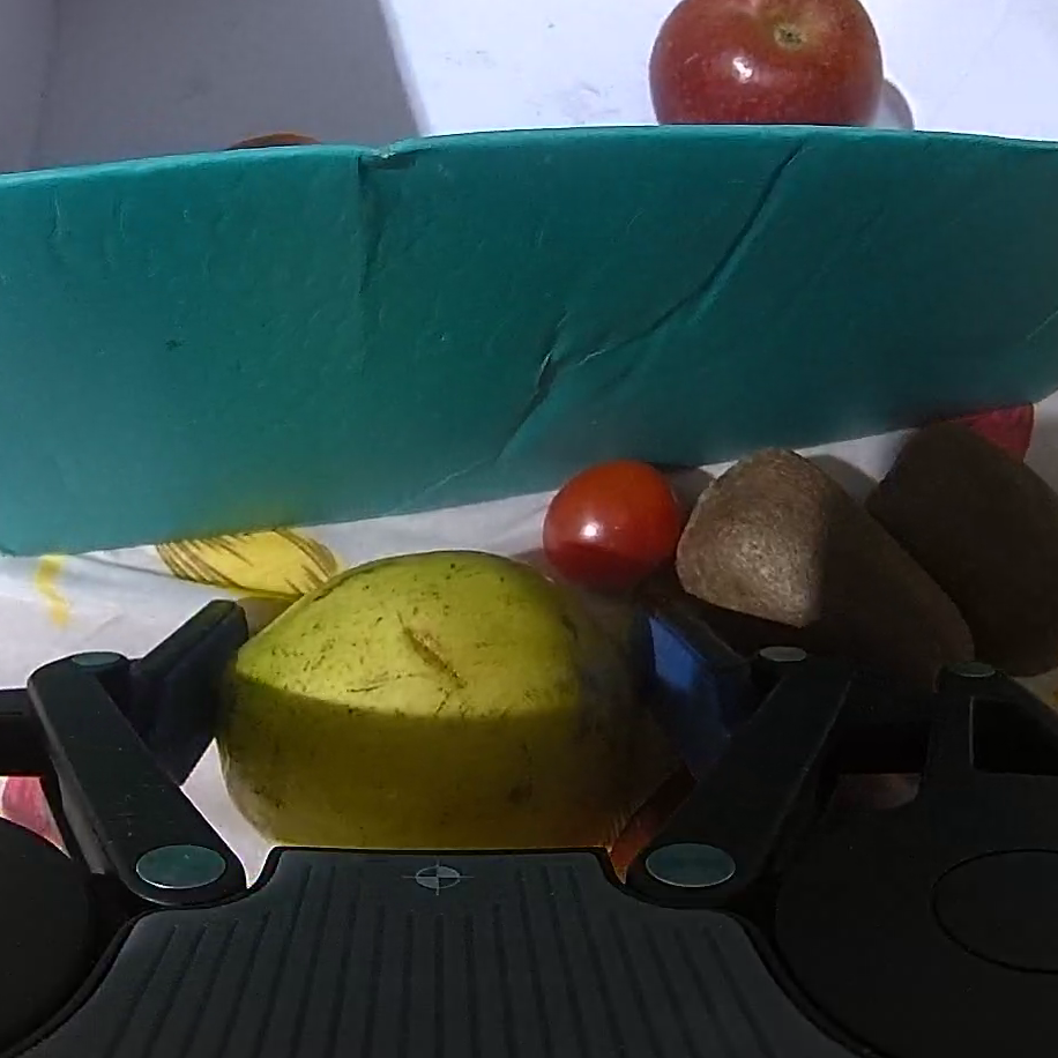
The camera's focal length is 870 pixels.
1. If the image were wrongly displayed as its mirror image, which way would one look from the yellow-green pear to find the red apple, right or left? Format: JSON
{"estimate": "left"}
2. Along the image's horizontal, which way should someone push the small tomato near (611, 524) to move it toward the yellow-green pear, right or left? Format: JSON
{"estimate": "left"}
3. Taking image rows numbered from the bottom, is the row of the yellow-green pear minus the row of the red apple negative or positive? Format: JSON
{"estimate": "negative"}
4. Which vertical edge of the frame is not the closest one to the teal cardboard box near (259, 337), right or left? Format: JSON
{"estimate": "right"}
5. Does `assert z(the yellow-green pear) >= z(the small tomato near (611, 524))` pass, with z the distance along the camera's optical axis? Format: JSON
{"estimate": "no"}
